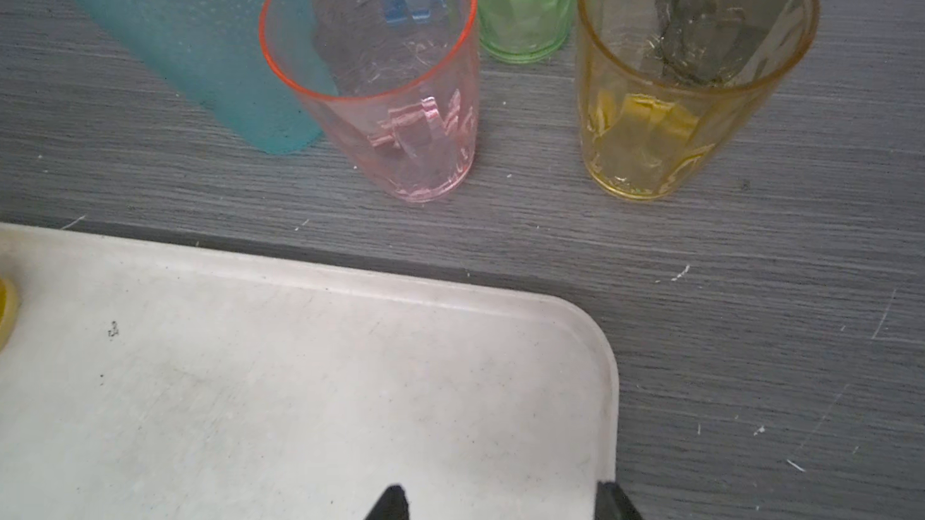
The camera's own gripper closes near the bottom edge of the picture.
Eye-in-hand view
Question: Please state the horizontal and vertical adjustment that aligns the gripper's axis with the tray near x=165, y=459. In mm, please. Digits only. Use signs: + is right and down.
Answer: [-163, 78]

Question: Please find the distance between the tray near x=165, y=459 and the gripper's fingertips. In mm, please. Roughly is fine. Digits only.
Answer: 195

